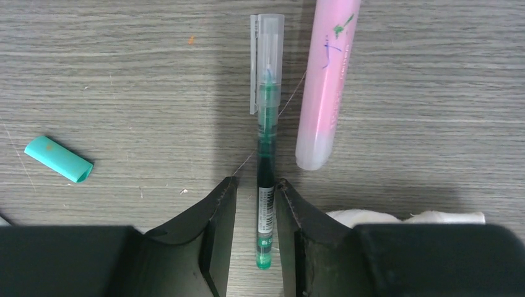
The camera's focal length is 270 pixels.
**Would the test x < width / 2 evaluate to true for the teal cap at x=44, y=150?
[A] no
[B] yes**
[B]

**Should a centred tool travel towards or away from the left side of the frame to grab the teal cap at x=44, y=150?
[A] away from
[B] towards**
[B]

